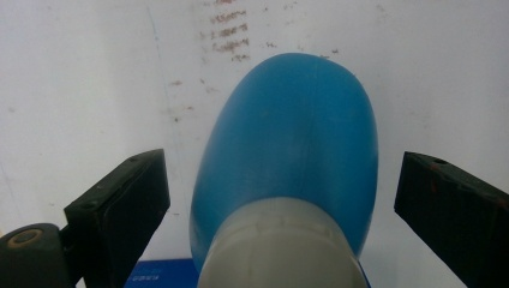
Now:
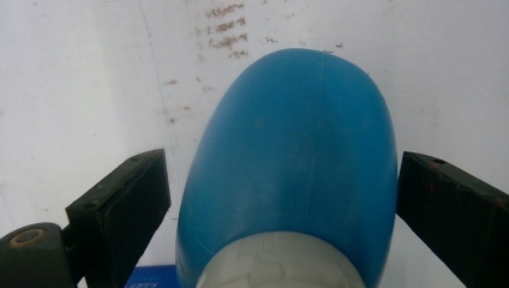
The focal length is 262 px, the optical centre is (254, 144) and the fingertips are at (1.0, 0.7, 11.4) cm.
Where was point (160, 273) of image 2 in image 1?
[161, 266]
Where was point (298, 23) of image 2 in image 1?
[296, 30]
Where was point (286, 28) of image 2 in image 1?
[285, 34]
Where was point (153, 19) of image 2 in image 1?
[160, 24]
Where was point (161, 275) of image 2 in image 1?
[162, 268]
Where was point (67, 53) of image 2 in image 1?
[78, 54]
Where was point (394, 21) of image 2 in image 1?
[386, 29]
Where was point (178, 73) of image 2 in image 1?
[182, 75]
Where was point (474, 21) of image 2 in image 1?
[462, 30]
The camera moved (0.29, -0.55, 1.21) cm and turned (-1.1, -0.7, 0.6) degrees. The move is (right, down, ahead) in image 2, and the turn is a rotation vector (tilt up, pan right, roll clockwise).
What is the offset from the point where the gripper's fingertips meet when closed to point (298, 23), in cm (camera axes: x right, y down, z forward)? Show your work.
Match in image 1: (296, 30)
Lens distortion: small
Corrected for the turn = (296, 30) rotated by (1.1, 0.7, -0.6) degrees = (298, 23)
Shift in x = 298 − 298 = 0 px, too small to triangulate
Depth ≈ 21.2 cm
Right of the camera = (x − centre x) × depth / focal length = (298 − 254) × 21.2 / 262 = 3.6 cm
Down from the camera = (y − centre y) × depth / focal length = (23 − 144) × 21.2 / 262 = -9.8 cm
Offset = (right, down, depth) − fingertips = (3.6, -9.8, 21.2) − (1.0, 0.7, 11.4) = (2.6, -10.5, 9.8) cm
Between the fingers? no
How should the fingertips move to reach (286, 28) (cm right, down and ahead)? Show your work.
Match in image 1: (285, 34)
Lens distortion: small
Corrected for the turn = (285, 34) rotated by (1.1, 0.7, -0.6) degrees = (287, 28)
Shift in x = 287 − 286 = 1 px, too small to triangulate
Depth ≈ 21.2 cm
Right of the camera = (x − centre x) × depth / focal length = (286 − 254) × 21.2 / 262 = 2.6 cm
Down from the camera = (y − centre y) × depth / focal length = (28 − 144) × 21.2 / 262 = -9.4 cm
Offset = (right, down, depth) − fingertips = (2.6, -9.4, 21.2) − (1.0, 0.7, 11.4) = (1.6, -10.1, 9.8) cm
Between the fingers? no
